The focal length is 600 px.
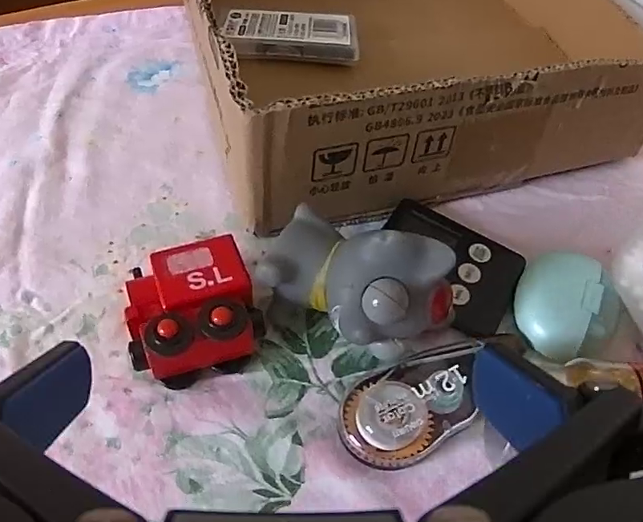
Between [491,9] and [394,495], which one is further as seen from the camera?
[491,9]

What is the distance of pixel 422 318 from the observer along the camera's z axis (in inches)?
8.68

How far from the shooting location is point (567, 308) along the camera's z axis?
0.244 metres

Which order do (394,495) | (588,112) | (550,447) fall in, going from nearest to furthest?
1. (550,447)
2. (394,495)
3. (588,112)

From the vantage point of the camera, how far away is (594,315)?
24.2 cm

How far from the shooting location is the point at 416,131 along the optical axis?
256 mm

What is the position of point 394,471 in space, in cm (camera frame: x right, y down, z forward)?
(2.8, 8.1, 21.7)

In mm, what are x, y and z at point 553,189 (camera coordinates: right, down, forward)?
(132, -38, 319)

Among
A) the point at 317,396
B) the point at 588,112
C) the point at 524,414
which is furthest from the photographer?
the point at 588,112

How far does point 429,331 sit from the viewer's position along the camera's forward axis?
255 millimetres

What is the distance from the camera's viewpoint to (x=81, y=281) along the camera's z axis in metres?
0.253

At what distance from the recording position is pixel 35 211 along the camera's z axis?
277mm

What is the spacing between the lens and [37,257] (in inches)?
10.18

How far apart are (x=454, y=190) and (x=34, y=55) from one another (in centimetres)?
29.1

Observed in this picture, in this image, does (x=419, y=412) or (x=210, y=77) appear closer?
(x=419, y=412)

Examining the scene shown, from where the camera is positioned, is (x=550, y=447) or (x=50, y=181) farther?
(x=50, y=181)

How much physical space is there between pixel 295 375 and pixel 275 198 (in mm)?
77

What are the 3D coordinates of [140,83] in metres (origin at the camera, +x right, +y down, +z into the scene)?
(-0.112, -0.109, 0.347)

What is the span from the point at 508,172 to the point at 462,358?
0.115 m

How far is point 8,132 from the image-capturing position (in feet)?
1.020

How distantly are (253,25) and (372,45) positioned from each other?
0.078m

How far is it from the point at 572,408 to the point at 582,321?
0.153m

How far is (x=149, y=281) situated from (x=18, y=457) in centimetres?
16.5
